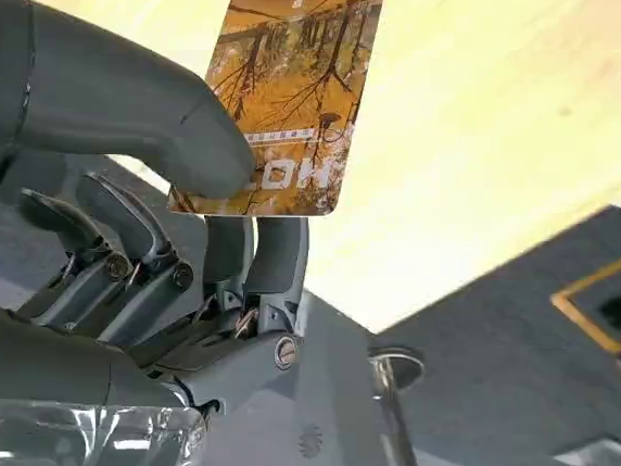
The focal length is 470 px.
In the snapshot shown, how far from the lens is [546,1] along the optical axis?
315 mm

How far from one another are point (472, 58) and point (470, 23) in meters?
0.03

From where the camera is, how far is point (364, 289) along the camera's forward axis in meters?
0.51

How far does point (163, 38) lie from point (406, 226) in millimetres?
264

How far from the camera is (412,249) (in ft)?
1.53

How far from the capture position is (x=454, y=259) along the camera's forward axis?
48.5 centimetres

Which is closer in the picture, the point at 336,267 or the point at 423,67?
the point at 423,67

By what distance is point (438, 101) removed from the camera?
0.35 meters

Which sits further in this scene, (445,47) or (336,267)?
(336,267)

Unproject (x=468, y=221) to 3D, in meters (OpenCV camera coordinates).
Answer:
(0.142, -0.011, 0.447)

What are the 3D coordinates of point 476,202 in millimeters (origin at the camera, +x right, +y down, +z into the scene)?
(143, -26, 432)

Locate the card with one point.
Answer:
(289, 89)

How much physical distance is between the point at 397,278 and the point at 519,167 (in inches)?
6.18

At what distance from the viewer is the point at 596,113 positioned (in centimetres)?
38.2

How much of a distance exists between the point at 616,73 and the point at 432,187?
0.14m

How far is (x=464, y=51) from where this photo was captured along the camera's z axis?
0.33 metres

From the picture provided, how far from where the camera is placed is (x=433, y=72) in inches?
13.31
